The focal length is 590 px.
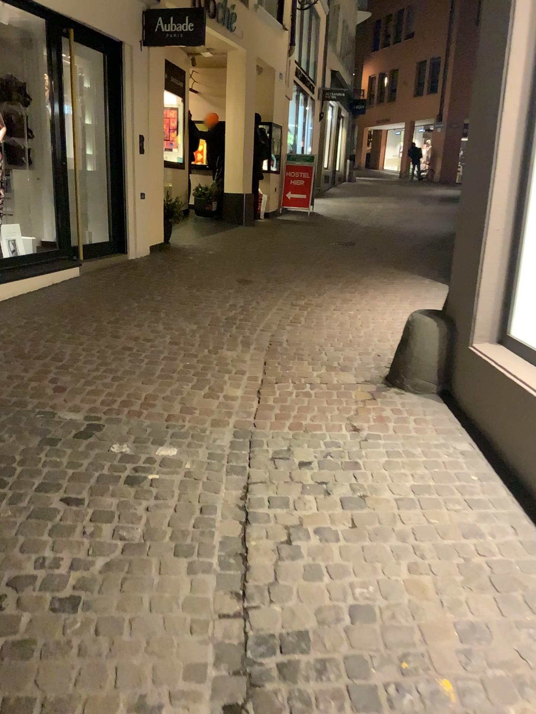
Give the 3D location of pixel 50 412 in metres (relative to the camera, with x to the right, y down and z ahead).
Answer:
(-1.12, 0.33, 3.06)

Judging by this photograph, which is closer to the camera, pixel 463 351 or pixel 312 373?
pixel 463 351

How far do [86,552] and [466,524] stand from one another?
4.66 feet

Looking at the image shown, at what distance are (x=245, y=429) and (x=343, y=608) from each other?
4.24 ft

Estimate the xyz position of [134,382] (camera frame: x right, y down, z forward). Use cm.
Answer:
(-79, 20, 354)

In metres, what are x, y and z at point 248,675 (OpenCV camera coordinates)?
(-0.05, 0.90, 1.63)

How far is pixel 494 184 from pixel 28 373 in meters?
2.80

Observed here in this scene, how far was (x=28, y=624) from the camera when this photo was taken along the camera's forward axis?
1.73m

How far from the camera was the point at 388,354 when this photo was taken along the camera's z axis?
4.21 metres

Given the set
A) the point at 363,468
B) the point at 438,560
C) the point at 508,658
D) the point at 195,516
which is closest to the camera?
the point at 508,658

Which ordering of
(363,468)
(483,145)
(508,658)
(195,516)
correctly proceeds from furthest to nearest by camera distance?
(483,145)
(363,468)
(195,516)
(508,658)

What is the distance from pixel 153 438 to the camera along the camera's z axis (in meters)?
2.88

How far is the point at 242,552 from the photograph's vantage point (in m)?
2.13

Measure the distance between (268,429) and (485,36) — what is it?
7.70 ft

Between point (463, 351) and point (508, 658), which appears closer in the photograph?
point (508, 658)

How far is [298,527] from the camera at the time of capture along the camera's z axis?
2277mm

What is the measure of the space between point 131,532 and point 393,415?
162cm

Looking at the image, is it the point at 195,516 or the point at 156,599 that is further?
the point at 195,516

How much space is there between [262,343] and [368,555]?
7.87 ft

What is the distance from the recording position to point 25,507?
2254 millimetres

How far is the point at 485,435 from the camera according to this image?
294 centimetres

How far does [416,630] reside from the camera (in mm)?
1785

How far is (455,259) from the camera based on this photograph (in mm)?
3430
